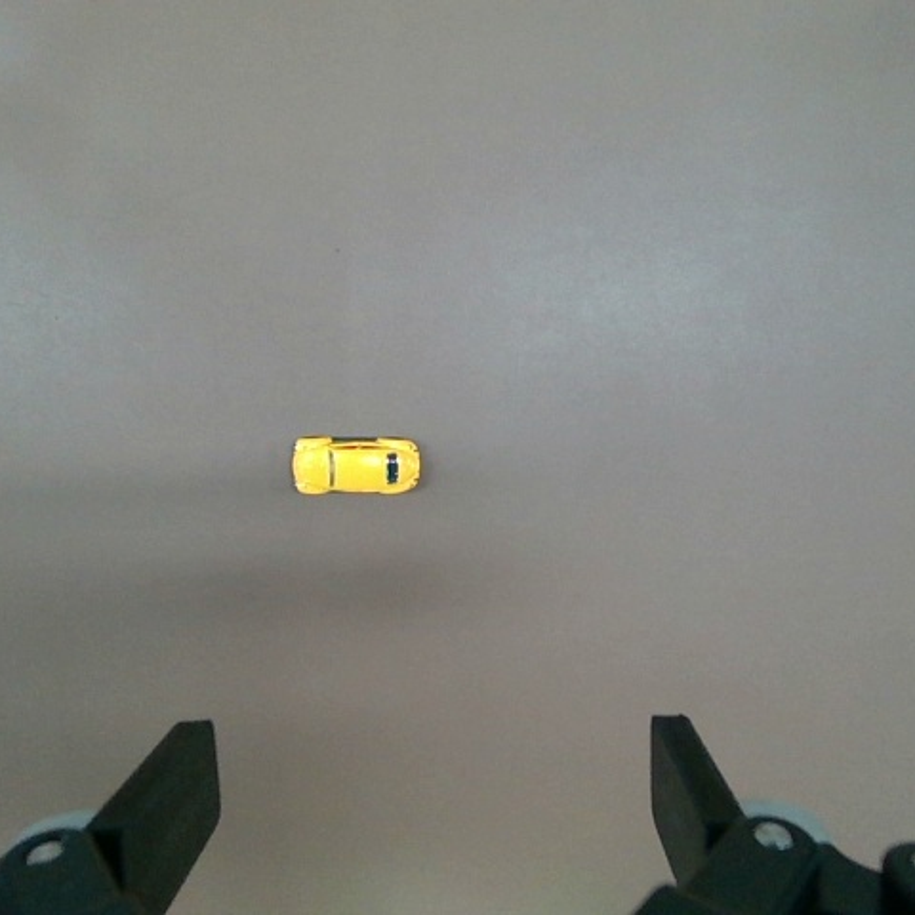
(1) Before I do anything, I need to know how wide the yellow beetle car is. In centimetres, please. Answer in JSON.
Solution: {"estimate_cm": 4.3}
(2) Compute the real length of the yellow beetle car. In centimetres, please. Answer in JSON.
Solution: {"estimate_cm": 10.3}
